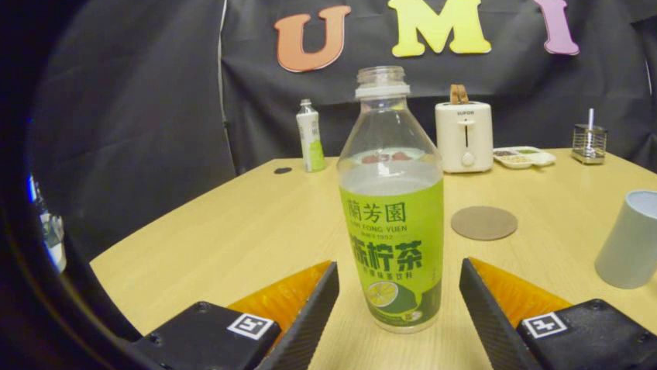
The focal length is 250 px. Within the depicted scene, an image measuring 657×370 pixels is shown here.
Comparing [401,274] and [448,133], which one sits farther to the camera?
[448,133]

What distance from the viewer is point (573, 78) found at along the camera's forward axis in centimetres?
44.9

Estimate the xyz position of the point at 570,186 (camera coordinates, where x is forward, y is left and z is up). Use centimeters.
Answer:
(29.0, -42.5, -1.6)

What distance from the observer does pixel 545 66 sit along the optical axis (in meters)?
0.48

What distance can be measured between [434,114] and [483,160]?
329 mm

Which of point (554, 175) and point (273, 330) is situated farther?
point (554, 175)

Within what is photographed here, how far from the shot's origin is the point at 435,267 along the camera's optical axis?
140 millimetres

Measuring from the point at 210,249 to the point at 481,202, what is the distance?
0.42 metres

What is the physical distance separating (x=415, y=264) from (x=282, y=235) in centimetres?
25.4

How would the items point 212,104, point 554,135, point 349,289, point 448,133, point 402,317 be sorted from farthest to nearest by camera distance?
point 212,104 → point 554,135 → point 448,133 → point 349,289 → point 402,317

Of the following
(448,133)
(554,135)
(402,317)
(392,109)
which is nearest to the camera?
(392,109)

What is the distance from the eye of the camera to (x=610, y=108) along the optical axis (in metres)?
0.40

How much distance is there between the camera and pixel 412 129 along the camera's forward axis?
124 mm

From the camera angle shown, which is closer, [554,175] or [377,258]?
[377,258]

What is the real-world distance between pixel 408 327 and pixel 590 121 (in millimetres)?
695

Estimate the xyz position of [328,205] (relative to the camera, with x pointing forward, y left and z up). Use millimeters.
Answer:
(442, 0, -41)

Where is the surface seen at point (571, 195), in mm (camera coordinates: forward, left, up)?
(265, -391, -32)

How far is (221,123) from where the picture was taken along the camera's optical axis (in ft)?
3.01

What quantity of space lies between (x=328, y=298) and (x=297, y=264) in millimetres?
160

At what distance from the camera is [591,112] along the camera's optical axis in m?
0.34

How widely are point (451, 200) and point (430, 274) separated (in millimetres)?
261

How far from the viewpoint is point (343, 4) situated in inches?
27.07

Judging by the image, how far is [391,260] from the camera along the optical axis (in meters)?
0.13
